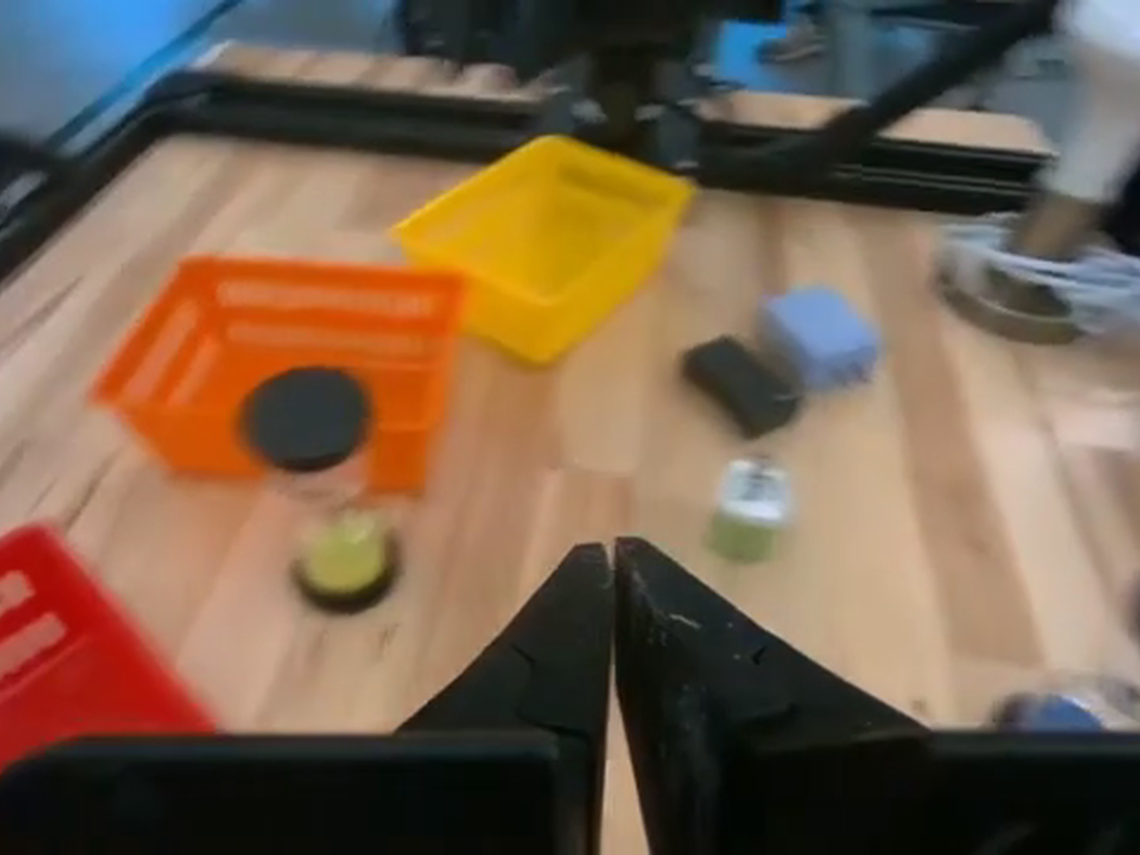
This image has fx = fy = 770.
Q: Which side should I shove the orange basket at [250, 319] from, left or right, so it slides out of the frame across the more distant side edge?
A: Left.
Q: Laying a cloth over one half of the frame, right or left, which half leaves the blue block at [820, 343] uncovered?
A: Left.
